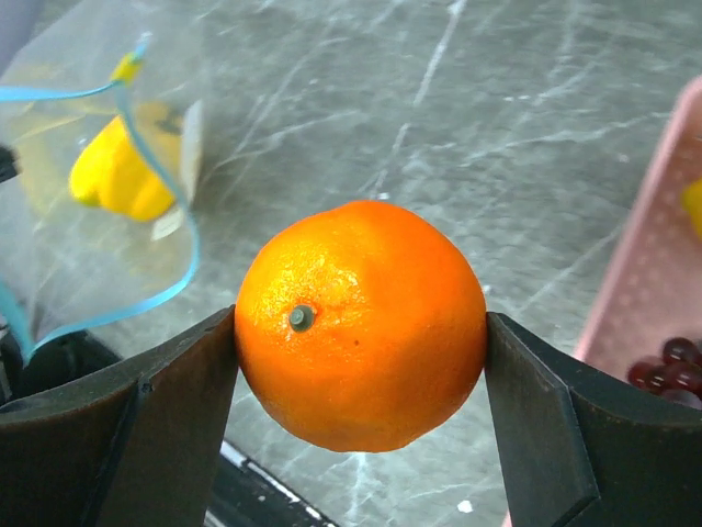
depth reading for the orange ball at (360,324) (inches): 4.5
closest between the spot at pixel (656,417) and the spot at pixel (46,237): spot at pixel (656,417)
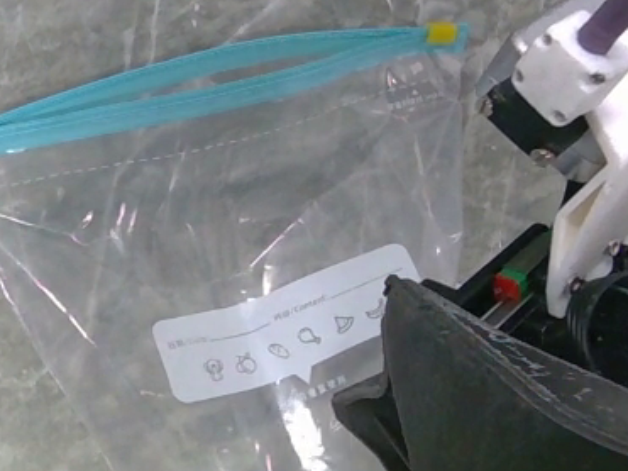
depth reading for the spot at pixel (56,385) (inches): 13.8
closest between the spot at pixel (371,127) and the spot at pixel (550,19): spot at pixel (550,19)
